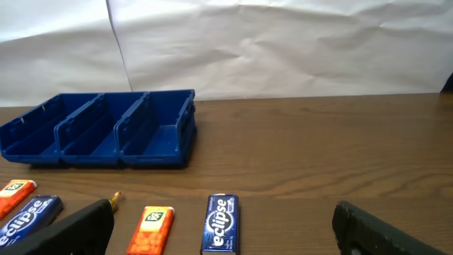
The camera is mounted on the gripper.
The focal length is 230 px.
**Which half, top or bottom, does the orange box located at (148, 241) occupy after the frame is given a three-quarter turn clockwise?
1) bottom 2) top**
1) bottom

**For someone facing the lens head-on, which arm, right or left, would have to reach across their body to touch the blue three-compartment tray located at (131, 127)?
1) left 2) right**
1) left

